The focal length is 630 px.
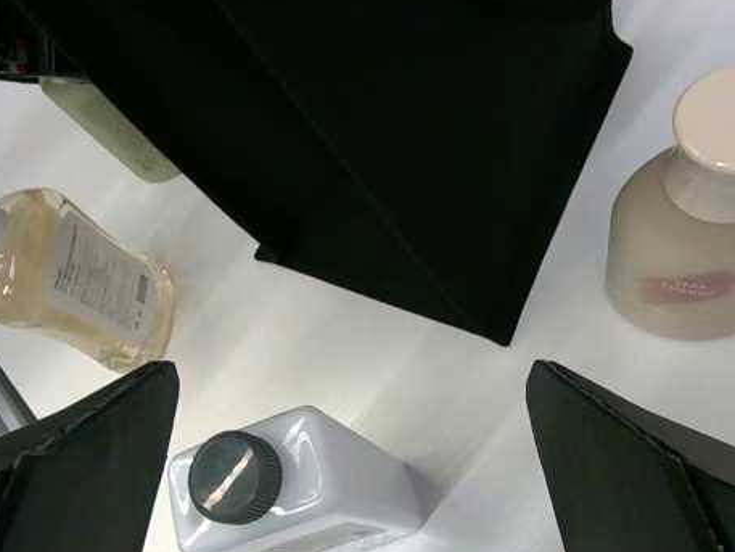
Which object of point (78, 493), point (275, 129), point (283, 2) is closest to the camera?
point (78, 493)

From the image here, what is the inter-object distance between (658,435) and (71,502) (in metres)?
0.09

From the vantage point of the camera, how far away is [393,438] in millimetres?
409

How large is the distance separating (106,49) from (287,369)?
24.9 cm

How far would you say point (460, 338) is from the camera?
0.42m

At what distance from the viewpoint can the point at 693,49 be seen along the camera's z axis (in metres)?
0.46

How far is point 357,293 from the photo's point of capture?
0.46 meters

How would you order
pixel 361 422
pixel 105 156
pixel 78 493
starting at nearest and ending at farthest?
pixel 78 493 < pixel 361 422 < pixel 105 156

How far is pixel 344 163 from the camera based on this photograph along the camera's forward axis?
0.910ft

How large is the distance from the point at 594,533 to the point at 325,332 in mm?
351

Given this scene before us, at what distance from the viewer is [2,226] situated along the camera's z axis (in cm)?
35.6

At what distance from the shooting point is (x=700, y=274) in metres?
0.30

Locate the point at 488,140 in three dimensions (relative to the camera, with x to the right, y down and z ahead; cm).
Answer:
(6.9, -7.7, 36.5)

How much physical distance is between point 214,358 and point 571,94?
0.32 m

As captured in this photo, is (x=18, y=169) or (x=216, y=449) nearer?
(x=216, y=449)

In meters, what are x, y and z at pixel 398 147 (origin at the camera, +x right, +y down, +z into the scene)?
(0.015, -0.062, 0.306)

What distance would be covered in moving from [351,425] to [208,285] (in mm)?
171

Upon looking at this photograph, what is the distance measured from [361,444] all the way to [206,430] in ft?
0.61

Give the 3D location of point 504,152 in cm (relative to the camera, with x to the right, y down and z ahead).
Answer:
(8.3, -7.5, 38.8)

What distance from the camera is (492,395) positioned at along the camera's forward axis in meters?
0.40

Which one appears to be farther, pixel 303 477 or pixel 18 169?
pixel 18 169

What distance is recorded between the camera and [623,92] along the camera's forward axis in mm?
464
